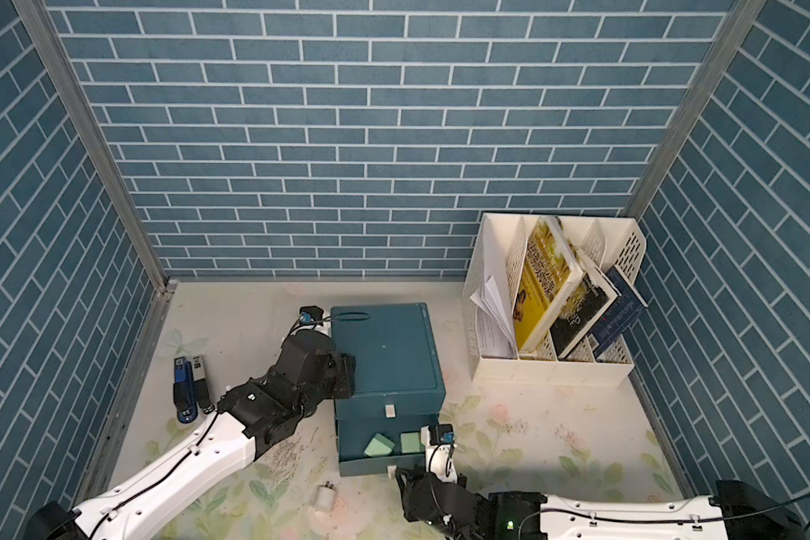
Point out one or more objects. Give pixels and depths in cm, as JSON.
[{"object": "black Moon and Sixpence book", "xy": [593, 294], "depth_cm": 94.6}, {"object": "blue stapler", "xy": [187, 411], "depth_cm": 96.5}, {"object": "white paper stack", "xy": [495, 324], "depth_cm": 87.6}, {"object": "yellow book", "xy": [550, 271], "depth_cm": 94.5}, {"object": "black stapler", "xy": [198, 373], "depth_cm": 101.5}, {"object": "dark blue book", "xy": [628, 304], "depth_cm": 97.6}]
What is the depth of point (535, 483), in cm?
88.7
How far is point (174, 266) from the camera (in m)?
1.247
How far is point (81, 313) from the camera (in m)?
0.929
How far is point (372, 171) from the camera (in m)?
1.025
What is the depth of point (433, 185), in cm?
105.0
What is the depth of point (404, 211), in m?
1.108
